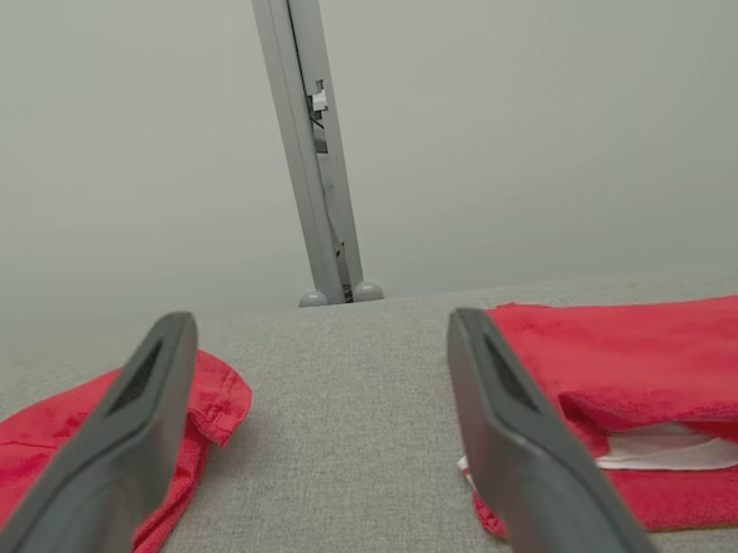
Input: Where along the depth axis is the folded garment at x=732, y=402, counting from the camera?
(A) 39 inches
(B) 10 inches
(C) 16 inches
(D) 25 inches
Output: B
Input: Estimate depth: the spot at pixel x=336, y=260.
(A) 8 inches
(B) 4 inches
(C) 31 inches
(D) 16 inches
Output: C
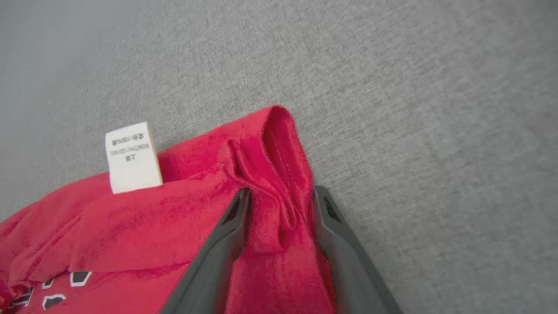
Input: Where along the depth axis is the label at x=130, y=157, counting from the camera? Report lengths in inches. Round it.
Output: 4 inches
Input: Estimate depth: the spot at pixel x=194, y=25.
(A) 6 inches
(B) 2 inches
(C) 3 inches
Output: A
